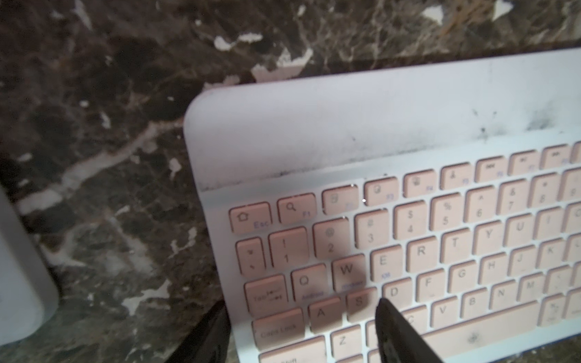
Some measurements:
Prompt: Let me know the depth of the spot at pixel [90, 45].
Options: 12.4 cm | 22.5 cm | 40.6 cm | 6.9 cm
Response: 6.9 cm

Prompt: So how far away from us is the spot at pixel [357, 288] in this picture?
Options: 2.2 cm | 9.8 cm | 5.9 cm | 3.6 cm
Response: 9.8 cm

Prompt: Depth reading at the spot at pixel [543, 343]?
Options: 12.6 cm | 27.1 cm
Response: 12.6 cm

